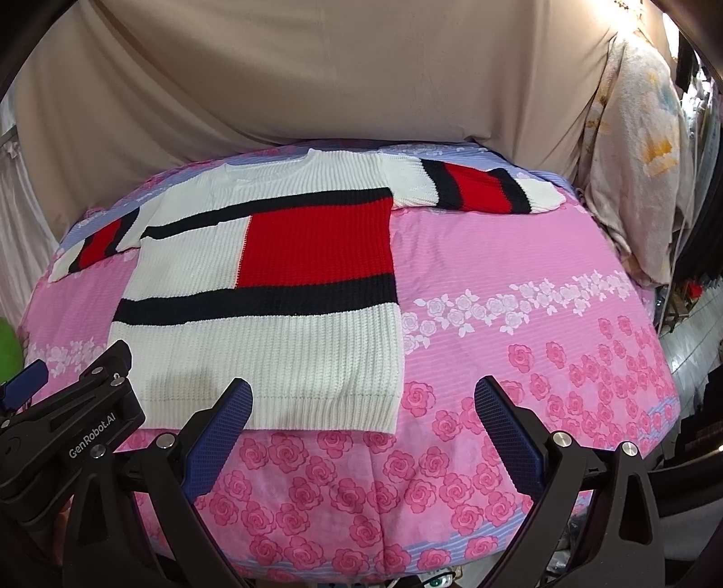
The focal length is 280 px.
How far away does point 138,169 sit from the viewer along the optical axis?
1.780ft

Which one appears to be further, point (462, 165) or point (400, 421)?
point (462, 165)

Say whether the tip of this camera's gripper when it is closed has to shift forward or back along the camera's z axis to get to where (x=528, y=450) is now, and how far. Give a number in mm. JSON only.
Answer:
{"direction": "back", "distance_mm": 65}

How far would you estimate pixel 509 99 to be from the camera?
17.06 inches

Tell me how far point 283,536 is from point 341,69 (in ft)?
2.302

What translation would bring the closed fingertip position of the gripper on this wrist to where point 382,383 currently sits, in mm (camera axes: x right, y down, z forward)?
(18, 41, 136)

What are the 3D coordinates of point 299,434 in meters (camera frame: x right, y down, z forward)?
(-0.062, 0.128, 0.250)

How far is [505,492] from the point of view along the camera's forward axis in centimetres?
20.8

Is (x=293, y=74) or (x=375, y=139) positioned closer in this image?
(x=293, y=74)

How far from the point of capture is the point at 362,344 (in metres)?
0.296

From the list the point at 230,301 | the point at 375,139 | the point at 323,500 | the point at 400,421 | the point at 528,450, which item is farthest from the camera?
the point at 375,139

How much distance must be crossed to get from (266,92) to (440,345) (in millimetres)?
582

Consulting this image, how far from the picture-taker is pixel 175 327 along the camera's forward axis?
304 millimetres

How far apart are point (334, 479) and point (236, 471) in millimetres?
99

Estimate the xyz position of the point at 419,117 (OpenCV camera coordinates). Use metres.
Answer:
(0.124, -0.411, 0.513)

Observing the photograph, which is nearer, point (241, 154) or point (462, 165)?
point (462, 165)

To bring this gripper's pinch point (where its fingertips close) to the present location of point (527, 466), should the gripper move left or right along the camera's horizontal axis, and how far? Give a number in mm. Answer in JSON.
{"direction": "right", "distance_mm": 47}

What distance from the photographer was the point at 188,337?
0.297m

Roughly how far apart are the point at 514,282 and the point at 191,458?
0.414 metres

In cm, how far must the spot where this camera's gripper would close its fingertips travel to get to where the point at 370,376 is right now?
14.6

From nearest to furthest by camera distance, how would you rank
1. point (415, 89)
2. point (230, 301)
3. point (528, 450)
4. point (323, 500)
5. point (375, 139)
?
point (528, 450) → point (323, 500) → point (230, 301) → point (415, 89) → point (375, 139)

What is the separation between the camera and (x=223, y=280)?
1.143 ft

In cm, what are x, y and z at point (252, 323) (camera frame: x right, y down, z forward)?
(-12.9, 2.3, 31.1)

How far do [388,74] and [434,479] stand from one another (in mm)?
647

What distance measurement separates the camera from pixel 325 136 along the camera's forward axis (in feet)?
1.945

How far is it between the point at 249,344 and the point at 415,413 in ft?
0.635

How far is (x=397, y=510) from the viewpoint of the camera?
207 millimetres
